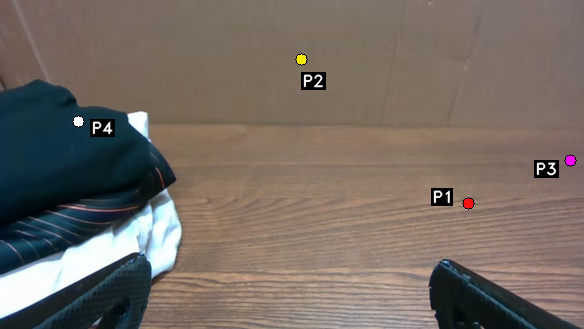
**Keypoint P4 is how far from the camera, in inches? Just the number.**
10.2

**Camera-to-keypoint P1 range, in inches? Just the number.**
15.8

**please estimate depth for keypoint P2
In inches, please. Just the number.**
21.6

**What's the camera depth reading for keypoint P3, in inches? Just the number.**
20.2

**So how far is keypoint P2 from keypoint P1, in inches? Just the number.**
14.4

